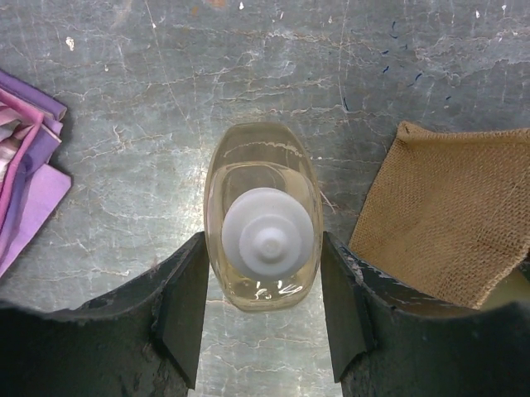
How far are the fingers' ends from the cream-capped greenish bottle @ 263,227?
Roughly 0.046 m.
